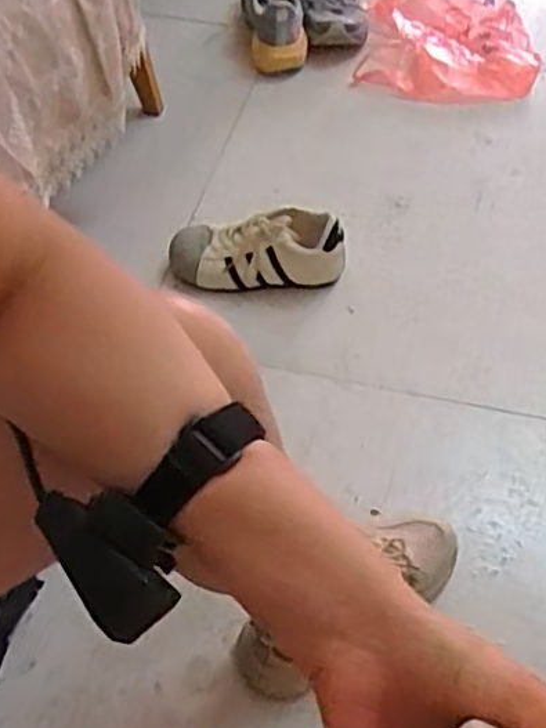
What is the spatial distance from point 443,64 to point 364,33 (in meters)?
0.162

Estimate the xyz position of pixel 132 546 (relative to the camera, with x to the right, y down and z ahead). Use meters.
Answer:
(-0.059, 0.077, 0.338)

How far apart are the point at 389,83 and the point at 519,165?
0.286 metres

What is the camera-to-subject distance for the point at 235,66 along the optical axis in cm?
148.1

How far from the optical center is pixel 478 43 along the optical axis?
1.425 m

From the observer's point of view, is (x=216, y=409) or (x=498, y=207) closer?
(x=216, y=409)

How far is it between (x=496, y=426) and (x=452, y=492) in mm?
127

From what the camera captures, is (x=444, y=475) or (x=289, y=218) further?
(x=289, y=218)

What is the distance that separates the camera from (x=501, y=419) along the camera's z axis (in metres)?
1.004

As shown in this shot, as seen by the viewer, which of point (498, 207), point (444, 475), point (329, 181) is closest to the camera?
point (444, 475)

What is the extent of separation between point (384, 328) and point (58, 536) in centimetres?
79.2

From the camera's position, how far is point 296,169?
1.359 metres

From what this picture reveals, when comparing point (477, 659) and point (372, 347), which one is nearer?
point (477, 659)

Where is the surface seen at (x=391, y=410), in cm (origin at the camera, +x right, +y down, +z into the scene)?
(15.2, 6.0, 101.1)

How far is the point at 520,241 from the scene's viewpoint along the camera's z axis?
1.179 meters

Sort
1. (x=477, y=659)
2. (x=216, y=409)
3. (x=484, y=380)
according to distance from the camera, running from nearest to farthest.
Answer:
(x=477, y=659)
(x=216, y=409)
(x=484, y=380)

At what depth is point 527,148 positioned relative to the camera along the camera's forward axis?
132.3 cm

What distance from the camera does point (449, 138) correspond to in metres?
1.318

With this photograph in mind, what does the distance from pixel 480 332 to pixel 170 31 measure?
2.820 feet

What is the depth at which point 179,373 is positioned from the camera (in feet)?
1.181

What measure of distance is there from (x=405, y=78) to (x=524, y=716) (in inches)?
50.74

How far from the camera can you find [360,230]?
3.904 ft

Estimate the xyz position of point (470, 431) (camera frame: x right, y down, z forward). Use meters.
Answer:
(0.250, 0.085, 0.994)
